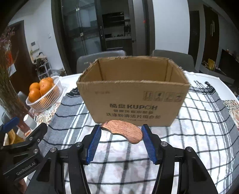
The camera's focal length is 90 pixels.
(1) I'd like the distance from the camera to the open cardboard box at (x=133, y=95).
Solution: 0.172 metres
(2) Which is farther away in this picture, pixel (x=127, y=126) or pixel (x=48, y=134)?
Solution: pixel (x=48, y=134)
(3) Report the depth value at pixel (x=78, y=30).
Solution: 1.016 metres
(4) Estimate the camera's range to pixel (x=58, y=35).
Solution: 0.955 metres
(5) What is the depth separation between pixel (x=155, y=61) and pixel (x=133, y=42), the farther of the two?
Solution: 1.021 metres
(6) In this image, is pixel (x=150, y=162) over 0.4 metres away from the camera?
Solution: no
